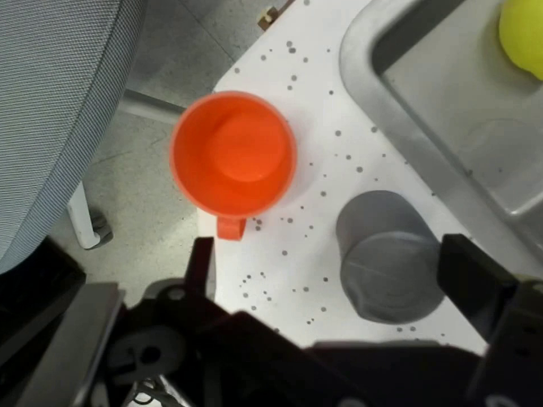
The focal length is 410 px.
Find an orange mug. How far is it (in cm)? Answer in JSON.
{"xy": [231, 153], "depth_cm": 22.6}
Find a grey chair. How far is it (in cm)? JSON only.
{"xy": [5, 113], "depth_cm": 35.1}
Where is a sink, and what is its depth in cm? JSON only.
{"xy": [410, 121], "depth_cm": 20.4}
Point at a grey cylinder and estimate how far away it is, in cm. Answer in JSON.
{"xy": [389, 271], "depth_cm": 16.3}
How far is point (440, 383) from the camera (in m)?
0.084
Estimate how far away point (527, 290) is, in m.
0.117
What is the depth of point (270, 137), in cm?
21.9
